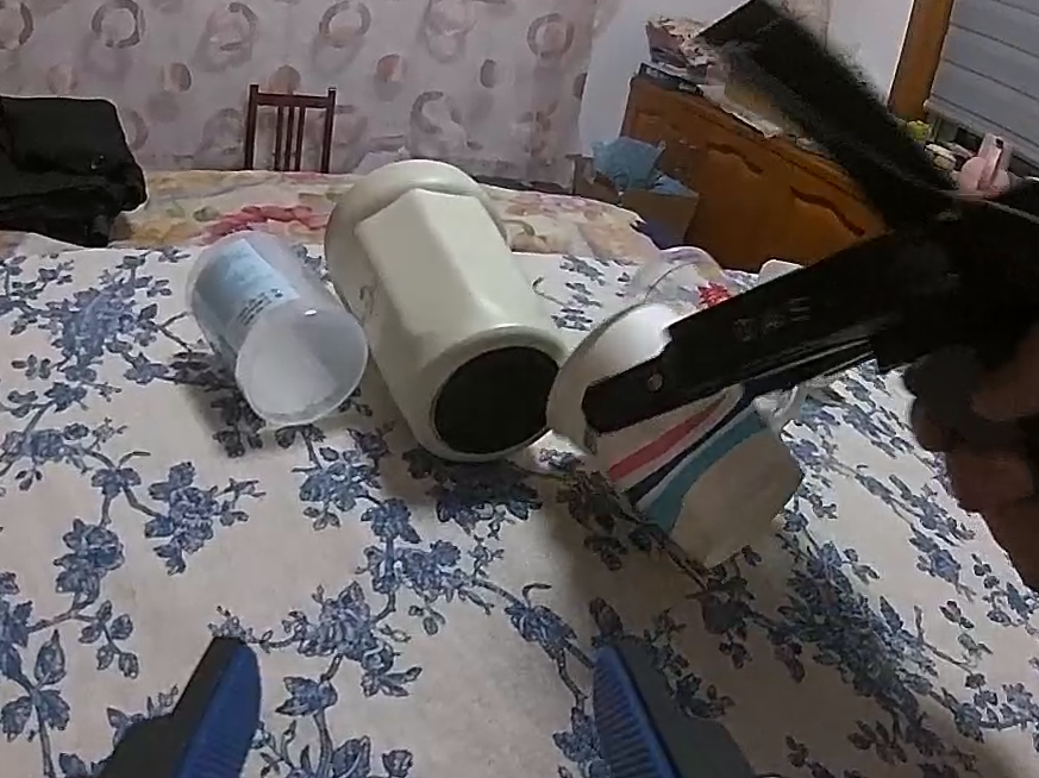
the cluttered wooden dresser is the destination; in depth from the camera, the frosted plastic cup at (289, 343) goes farther
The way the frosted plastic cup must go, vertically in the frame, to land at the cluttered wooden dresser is up.
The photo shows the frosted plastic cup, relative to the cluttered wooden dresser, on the left.
